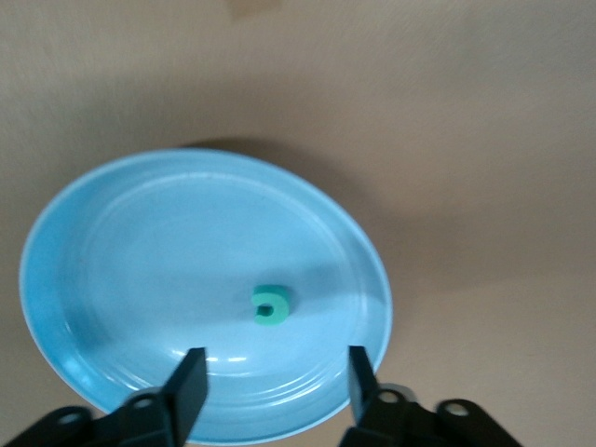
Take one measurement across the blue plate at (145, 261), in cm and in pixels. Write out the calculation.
Actual size ≈ 19.2 cm
Edge pixels: (30, 234), (382, 354)
Size in the image = √((382 − 30)² + (354 − 234)²) = 372 px
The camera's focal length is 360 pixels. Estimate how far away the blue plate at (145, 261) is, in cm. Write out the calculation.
Depth = focal length × actual size / size in the image = 360 × 19.2 / 372 = 18.6 cm
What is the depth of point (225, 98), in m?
0.170
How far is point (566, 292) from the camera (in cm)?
21.7
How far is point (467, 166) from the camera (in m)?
0.184
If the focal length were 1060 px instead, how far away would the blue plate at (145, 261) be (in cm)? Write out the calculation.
Depth = focal length × actual size / size in the image = 1060 × 19.2 / 372 = 54.7 cm
